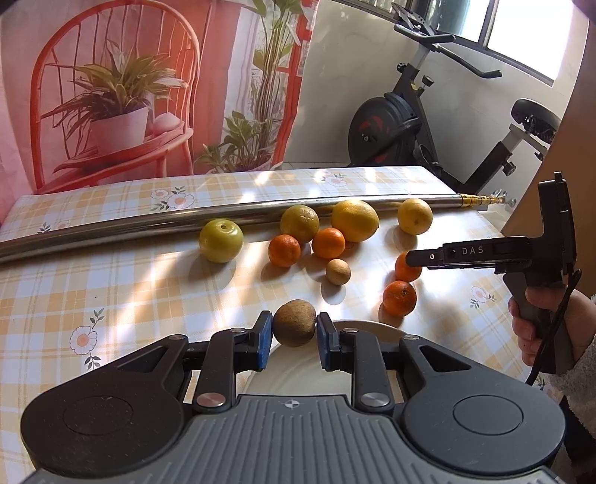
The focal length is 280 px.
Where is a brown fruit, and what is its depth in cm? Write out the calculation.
Pixel: (295, 322)
Edges: (294, 299), (294, 347)
Span in pixels = 347 - 299 = 48 px
Real span ≈ 2.6 cm
Depth = focal length · real span / span in pixels = 280 · 2.6 / 48 = 15.2 cm
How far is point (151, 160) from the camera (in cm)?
57.1
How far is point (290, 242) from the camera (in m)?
0.29
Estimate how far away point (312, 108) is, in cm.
136.0
